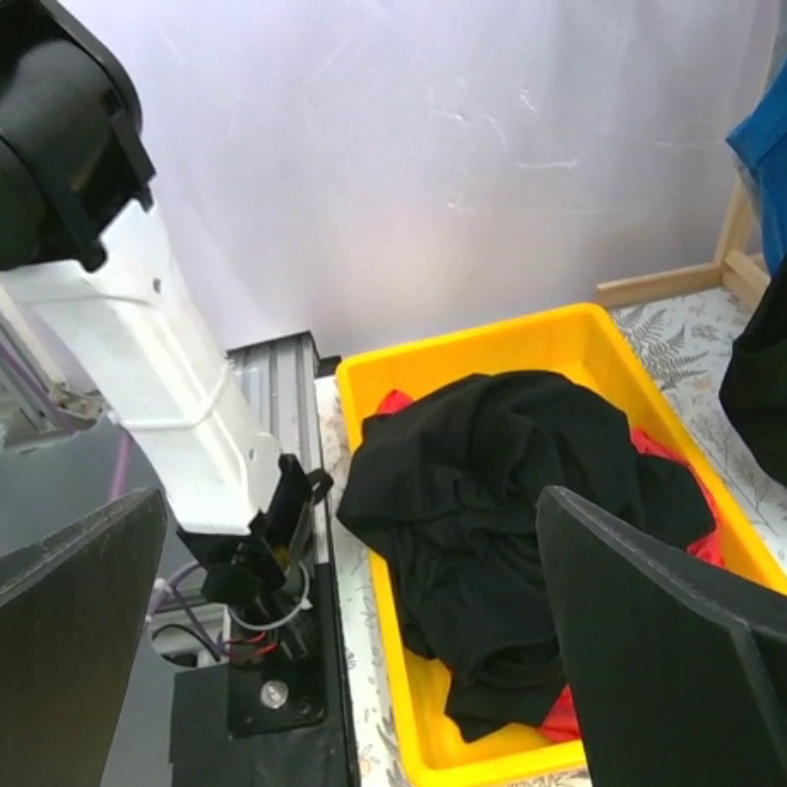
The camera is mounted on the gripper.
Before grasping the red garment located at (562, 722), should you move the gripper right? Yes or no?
yes
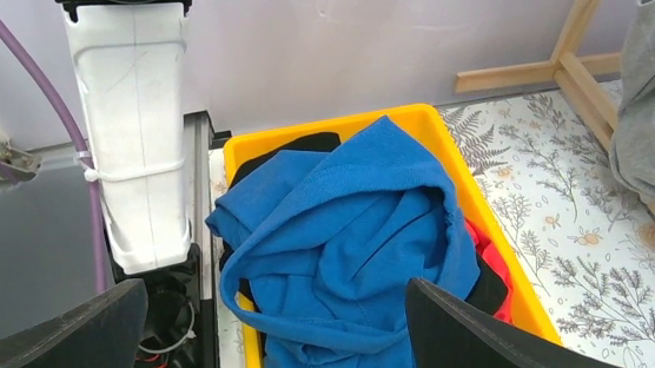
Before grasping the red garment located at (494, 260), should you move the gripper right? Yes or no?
yes
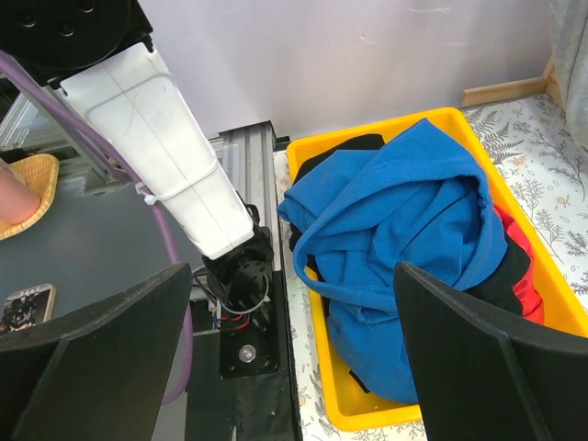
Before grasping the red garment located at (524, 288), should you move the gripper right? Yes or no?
yes
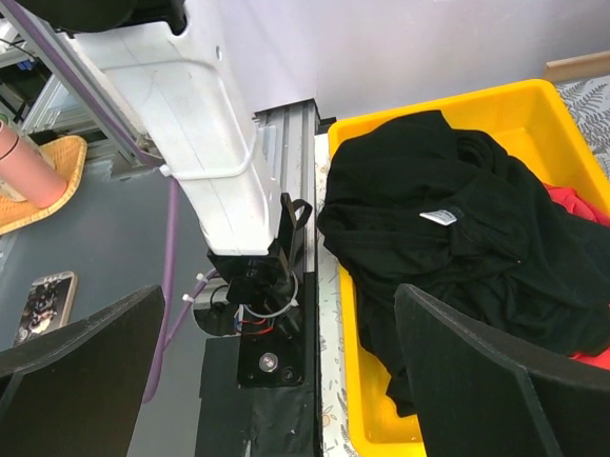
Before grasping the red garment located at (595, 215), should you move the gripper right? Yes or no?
yes
